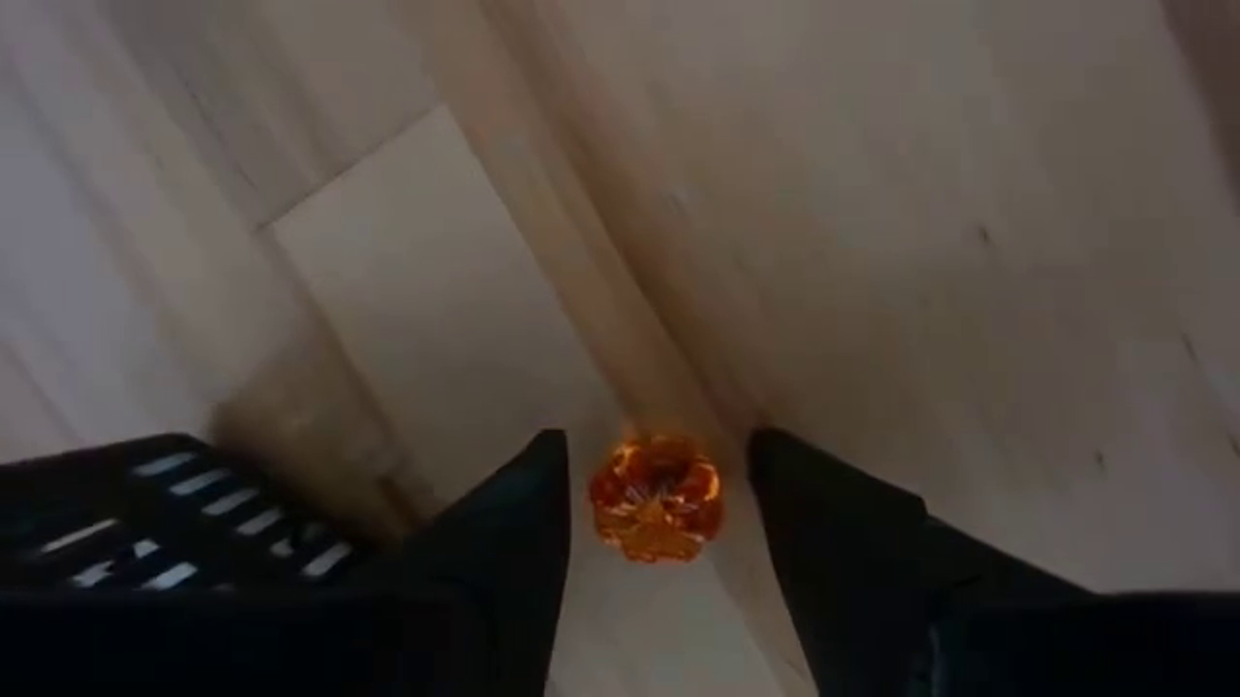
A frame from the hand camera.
**Output the position of the orange trinket relative to the camera: x, y, z in centimetres, axes x forward, y left, z up.**
(10.3, -0.5, -2.4)

